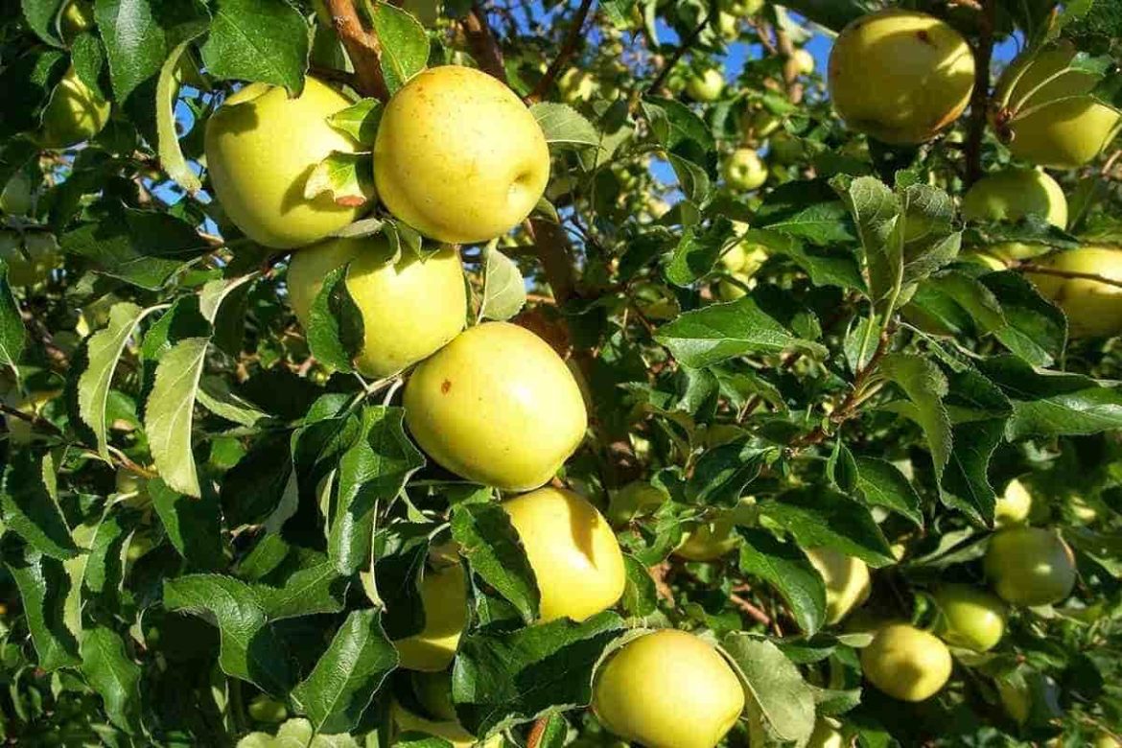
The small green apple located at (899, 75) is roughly 7.4 cm across.
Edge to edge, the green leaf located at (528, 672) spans 3.6 cm.
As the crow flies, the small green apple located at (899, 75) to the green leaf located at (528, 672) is 35.6 cm.
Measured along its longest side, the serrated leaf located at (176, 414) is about 6.1 cm.
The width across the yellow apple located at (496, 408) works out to 6.8 cm.
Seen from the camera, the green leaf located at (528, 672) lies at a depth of 56.1 cm.
